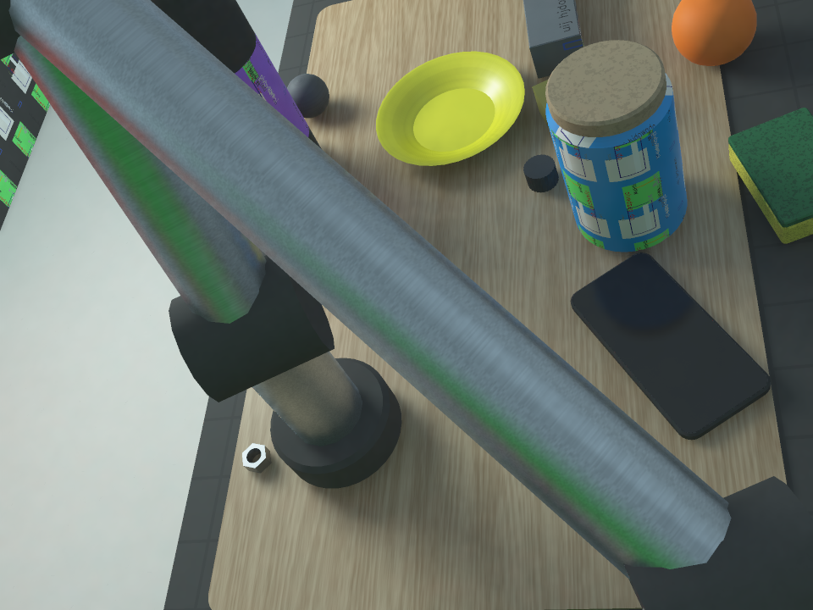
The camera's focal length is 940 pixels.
1. Estimate depth: the ball at (309, 94).
90.1 centimetres
2. Based on this photo, what's the distance between the nut at (252, 453) and the ball at (309, 94)?
36.3 centimetres
3. distance from camera to the nut at (252, 453)?
72.9 centimetres
4. Looking at this photo, what's the depth of the jar at (617, 144)?
62.3 centimetres
5. Does the phone at (670, 346) sit beyond the 90 centimetres mark from the camera? Answer yes or no.
no
6. Relative to the camera, is point (384, 171) farther off than point (795, 203)? Answer yes or no.
yes
7. Which is further into the scene, point (161, 284) or point (291, 55)?
point (161, 284)
